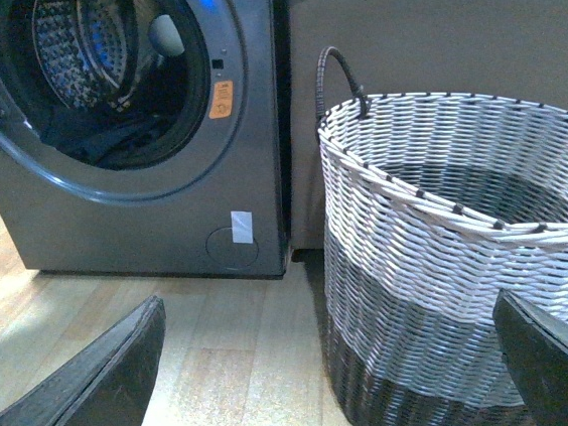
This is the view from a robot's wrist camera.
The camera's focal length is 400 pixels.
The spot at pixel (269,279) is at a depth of 0.809 m.
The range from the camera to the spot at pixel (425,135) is 0.637 m.
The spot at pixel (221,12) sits 0.596 m from the camera.
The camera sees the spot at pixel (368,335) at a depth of 0.476 m.
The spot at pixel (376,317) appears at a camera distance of 0.452 m.
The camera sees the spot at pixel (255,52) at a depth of 0.618 m.
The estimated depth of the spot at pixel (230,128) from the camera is 0.685 m.
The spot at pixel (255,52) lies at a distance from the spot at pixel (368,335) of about 0.443 m.
